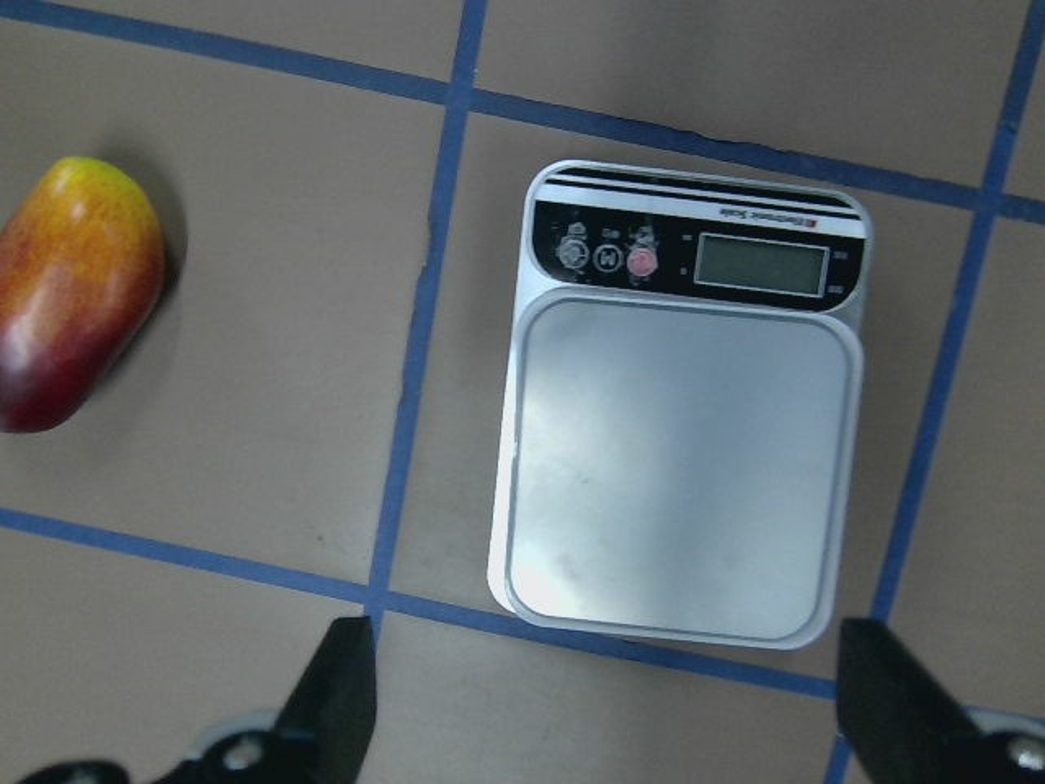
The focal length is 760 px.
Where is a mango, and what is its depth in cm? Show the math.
Position in the image: (82, 245)
Endpoints: (82, 157), (82, 404)
Size in the image = 404 - 157 = 247 px
Real size ≈ 10.3 cm
Distance = focal length · real size / size in the image = 760 · 10.3 / 247 = 31.7 cm
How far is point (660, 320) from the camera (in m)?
0.314
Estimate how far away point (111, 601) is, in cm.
37.3
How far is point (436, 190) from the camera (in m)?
0.344
